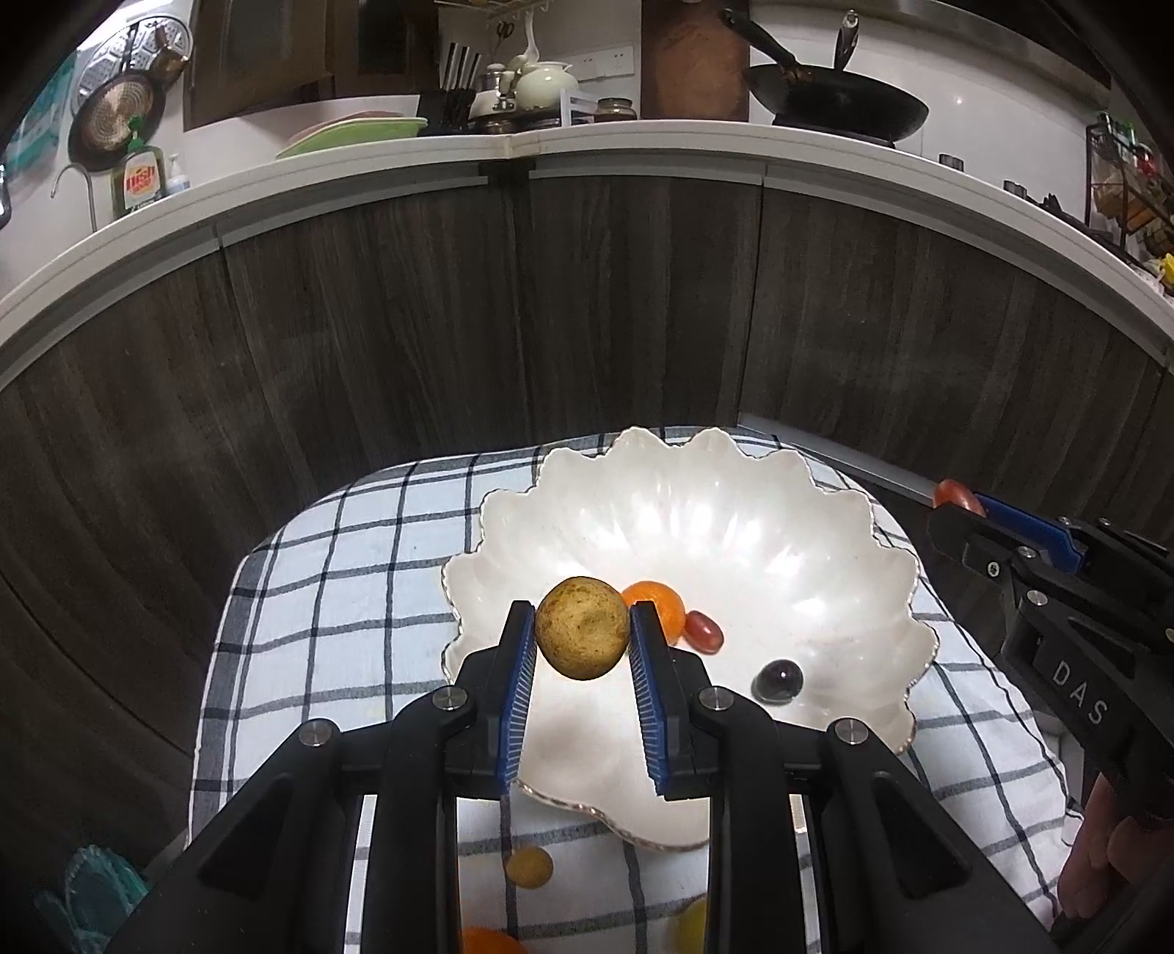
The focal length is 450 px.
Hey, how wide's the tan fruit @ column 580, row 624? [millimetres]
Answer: roughly 23 millimetres
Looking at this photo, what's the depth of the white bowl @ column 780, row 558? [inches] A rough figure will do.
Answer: roughly 12 inches
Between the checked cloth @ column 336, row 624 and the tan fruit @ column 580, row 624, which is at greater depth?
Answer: the checked cloth
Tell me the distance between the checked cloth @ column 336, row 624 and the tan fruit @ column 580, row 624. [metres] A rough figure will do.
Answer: roughly 0.26 metres
